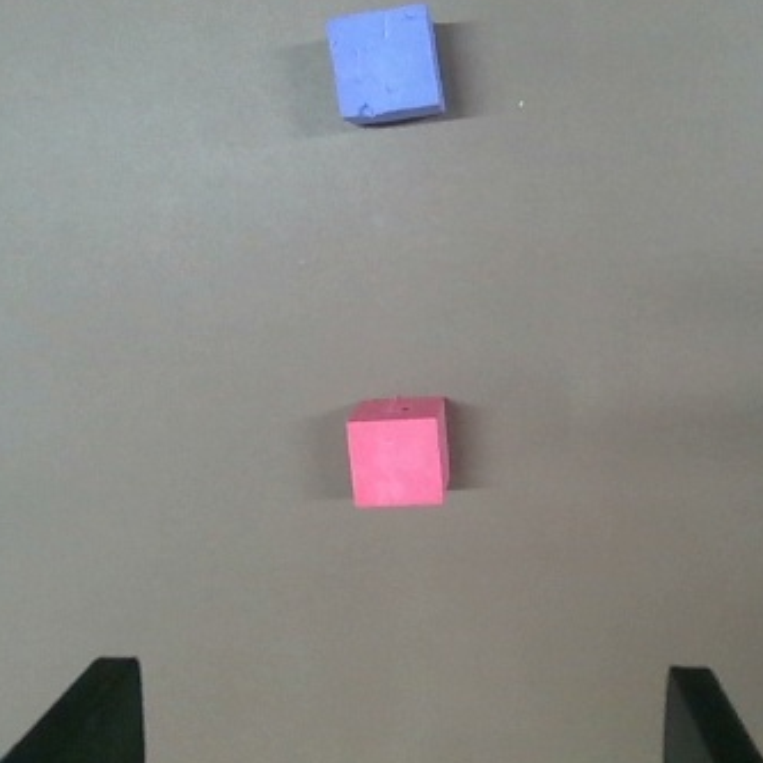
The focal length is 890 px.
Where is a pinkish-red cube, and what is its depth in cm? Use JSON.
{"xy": [399, 452], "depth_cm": 57.5}
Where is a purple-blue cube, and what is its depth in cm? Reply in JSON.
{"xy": [383, 67], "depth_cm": 52.9}
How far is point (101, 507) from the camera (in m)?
0.659
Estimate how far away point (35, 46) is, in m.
0.592
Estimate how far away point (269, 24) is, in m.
0.583
